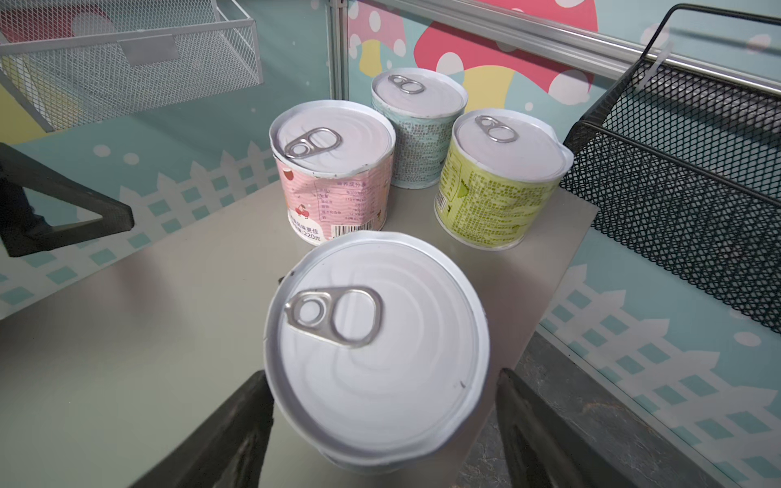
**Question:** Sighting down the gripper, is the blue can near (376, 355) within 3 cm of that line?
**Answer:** Yes

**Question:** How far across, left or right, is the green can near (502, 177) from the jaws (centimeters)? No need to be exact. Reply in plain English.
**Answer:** About 7 cm right.

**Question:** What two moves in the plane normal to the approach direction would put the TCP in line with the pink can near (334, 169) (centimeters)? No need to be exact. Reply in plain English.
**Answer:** That's 3 cm left and 5 cm up.

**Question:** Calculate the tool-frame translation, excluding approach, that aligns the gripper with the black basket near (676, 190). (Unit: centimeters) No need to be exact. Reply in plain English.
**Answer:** 22 cm right and 2 cm up.

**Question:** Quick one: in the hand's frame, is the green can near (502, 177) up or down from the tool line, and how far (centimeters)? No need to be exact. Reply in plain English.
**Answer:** Move the gripper 4 cm up.

